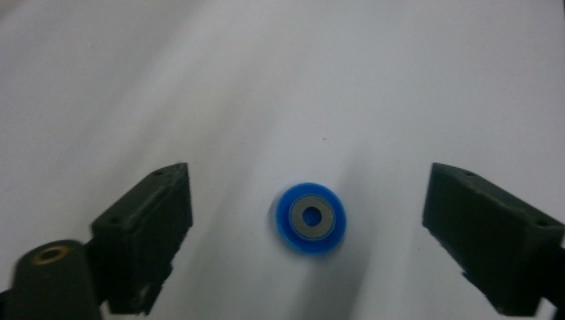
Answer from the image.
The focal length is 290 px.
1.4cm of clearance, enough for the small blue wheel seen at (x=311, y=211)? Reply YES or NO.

NO

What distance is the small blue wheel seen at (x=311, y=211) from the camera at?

Around 12cm.

